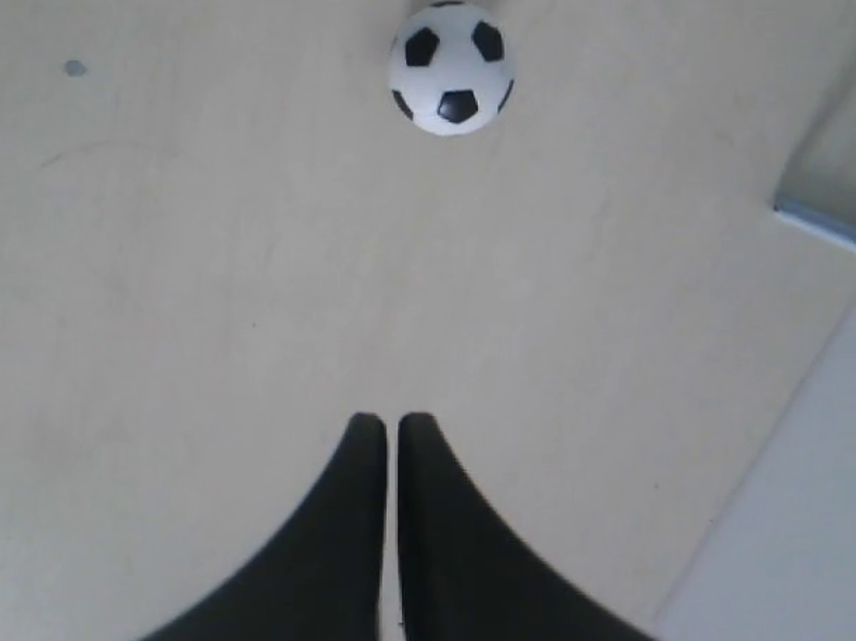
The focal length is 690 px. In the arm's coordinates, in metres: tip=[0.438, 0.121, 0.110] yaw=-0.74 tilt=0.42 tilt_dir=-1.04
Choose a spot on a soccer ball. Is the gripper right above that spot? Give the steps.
Soccer ball: at (451, 62)
Spot straight below the gripper: (254, 223)
Offset right in the picture ~ 0.048 m
Offset up in the picture ~ 0.052 m
Picture right, in the arm's axes = (cos(yaw), sin(yaw)) = (cos(-0.74), sin(-0.74)) = (0.738, -0.674)
Picture up, in the arm's axes = (-sin(yaw), cos(yaw)) = (0.674, 0.738)
Move = offset right * picture right + offset up * picture up = 0.048 * (0.738, -0.674) + 0.052 * (0.674, 0.738) = (0.070, 0.006) m
Target = tip + move = (0.438, 0.121) + (0.070, 0.006) = (0.508, 0.127) m
Distance to move = sqrt(0.070**2 + 0.006**2) = 0.070 m
Lined up (within 0.02 m)? 0.070 >= 0.02, so no
